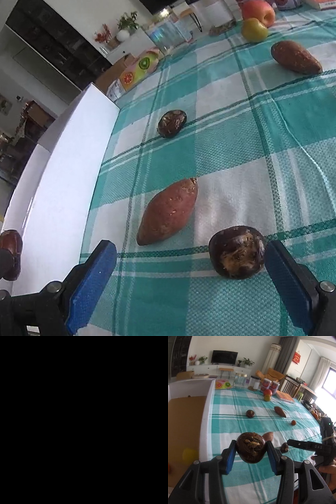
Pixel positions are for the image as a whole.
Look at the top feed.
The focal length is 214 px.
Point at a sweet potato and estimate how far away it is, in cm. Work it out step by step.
Position in the image: (169, 212)
Endpoints: (155, 195), (180, 229)
Size in pixels = sqrt((180 - 155)^2 + (229 - 195)^2) = 42 px
Actual size ≈ 3.9 cm
Distance from the camera = focal length * actual size / size in pixels = 214 * 3.9 / 42 = 19.9 cm
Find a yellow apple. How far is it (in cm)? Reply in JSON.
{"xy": [253, 30], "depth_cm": 28.3}
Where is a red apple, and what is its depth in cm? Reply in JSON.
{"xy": [259, 11], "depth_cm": 28.7}
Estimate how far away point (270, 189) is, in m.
0.17
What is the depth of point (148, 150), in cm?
31.1
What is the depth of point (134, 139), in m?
0.35
